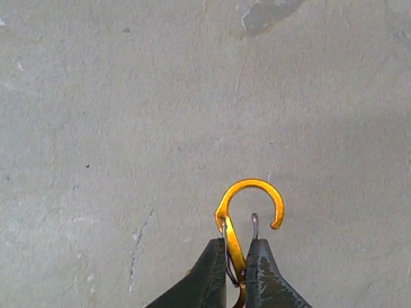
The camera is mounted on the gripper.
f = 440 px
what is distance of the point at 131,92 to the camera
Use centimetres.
Roughly 20 cm from the viewpoint.
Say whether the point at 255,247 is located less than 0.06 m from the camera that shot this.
no
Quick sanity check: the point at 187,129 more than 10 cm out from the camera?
yes
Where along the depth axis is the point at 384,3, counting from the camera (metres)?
I'd say 0.21 m.
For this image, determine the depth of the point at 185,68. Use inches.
Somewhere near 8 in.
